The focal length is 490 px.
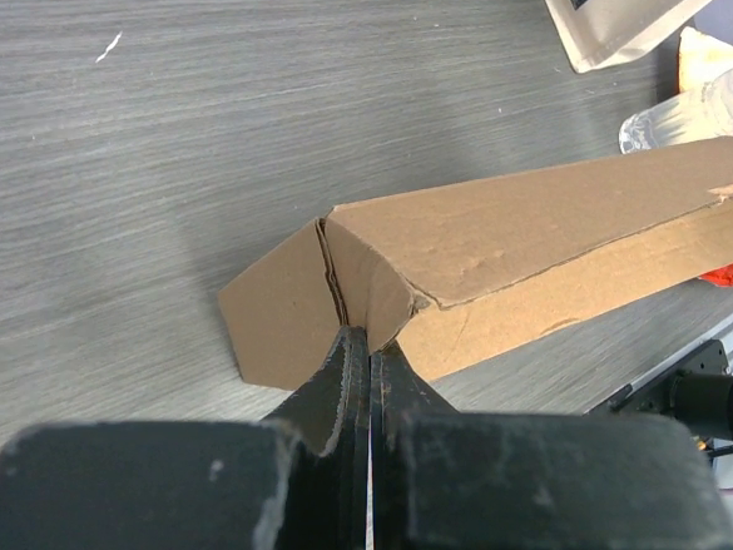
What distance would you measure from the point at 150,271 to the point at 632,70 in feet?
1.758

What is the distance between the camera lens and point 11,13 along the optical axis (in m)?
0.281

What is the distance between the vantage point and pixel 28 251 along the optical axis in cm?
27.1

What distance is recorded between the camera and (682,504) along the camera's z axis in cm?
3.0

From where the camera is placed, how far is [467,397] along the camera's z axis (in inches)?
15.39

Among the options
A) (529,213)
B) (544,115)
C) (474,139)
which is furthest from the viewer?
(544,115)

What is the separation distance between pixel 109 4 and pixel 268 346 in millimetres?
235

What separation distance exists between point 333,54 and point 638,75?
14.78 inches

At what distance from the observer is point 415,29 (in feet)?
1.334

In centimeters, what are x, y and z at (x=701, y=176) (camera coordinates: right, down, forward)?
(14.8, -4.4, 21.2)

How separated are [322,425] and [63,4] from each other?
329 millimetres

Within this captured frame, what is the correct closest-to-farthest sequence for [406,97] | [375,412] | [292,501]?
[292,501]
[375,412]
[406,97]

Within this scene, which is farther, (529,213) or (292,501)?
(529,213)

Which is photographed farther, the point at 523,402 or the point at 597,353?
the point at 597,353

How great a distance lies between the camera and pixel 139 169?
11.84 inches

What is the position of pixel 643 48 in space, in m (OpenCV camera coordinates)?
(0.277, -0.227, 0.483)

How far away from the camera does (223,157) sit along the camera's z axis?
0.324 meters

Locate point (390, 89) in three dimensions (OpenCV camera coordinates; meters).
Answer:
(0.019, -0.146, 0.389)

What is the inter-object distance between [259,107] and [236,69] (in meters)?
0.029

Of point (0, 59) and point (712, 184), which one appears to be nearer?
point (712, 184)

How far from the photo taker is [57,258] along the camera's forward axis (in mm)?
276

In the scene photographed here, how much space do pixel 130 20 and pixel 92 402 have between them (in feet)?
0.760

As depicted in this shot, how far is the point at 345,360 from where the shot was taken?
114mm
